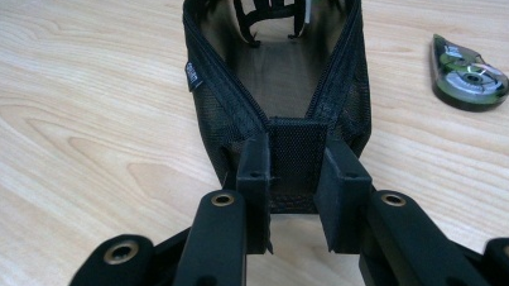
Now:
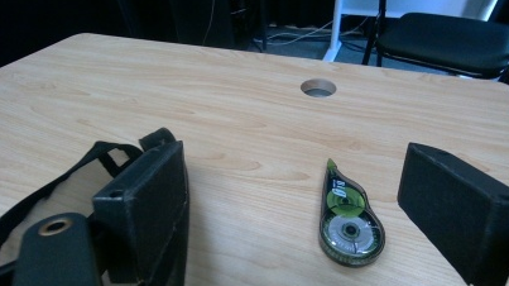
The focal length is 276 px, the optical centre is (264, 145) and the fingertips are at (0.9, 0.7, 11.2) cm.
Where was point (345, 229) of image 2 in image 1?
[467, 78]
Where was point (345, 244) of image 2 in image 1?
[471, 85]
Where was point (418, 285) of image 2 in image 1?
out of view
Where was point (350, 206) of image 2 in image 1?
[467, 63]
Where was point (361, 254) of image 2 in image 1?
[491, 92]
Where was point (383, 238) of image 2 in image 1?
out of view
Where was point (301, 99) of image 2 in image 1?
out of view
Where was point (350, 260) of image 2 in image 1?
[477, 97]
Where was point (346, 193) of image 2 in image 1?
[461, 54]
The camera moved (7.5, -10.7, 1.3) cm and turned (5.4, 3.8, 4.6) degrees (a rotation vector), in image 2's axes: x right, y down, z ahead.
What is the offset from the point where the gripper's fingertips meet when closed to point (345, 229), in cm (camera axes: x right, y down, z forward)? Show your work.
Match in image 1: (467, 78)
Lens distortion: small
With the camera's turn undone = (467, 78) rotated by (-5.4, -3.8, -4.6) degrees = (432, 93)
Disparity in y = 93 - 229 = -136 px
Pixels from centre = 93 - 145 = -52 px
Depth = (focal length · move down - pixels from centre · move ahead) / disparity = (276 · (-10.7) - (-52) · 1.3) / (-136) = (-2953.2 - (-67.6)) / (-136) = -2885.6 / (-136) = 21.2 cm
Right of the camera = (x - centre x) · depth / focal length = (345 - 264) · 21.2 / 276 = 6.2 cm
Down from the camera = (y - centre y) · depth / focal length = (229 - 145) · 21.2 / 276 = 6.5 cm
From the fingertips = (right, down, depth) - fingertips = (6.2, 6.5, 21.2) - (0.9, 0.7, 11.2) = (5.3, 5.8, 10.0) cm
Between the fingers? no
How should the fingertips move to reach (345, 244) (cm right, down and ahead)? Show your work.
Match in image 1: (471, 85)
Lens distortion: small
With the camera's turn undone = (471, 85) rotated by (-5.4, -3.8, -4.6) degrees = (436, 99)
Disparity in y = 99 - 244 = -145 px
Pixels from centre = 99 - 145 = -46 px
Depth = (focal length · move down - pixels from centre · move ahead) / disparity = (276 · (-10.7) - (-46) · 1.3) / (-145) = (-2953.2 - (-59.8)) / (-145) = -2893.4 / (-145) = 20.0 cm
Right of the camera = (x - centre x) · depth / focal length = (345 - 264) · 20.0 / 276 = 5.9 cm
Down from the camera = (y - centre y) · depth / focal length = (244 - 145) · 20.0 / 276 = 7.2 cm
From the fingertips = (right, down, depth) - fingertips = (5.9, 7.2, 20.0) - (0.9, 0.7, 11.2) = (5.0, 6.5, 8.8) cm
Between the fingers? no
